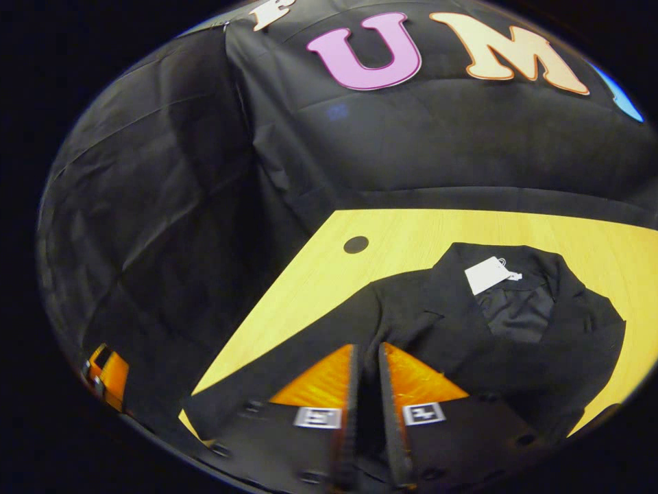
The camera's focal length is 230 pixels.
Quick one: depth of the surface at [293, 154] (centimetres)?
Around 73.7 cm.
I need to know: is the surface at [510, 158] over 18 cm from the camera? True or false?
True.
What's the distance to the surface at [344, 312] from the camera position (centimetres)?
Around 32.2 cm.
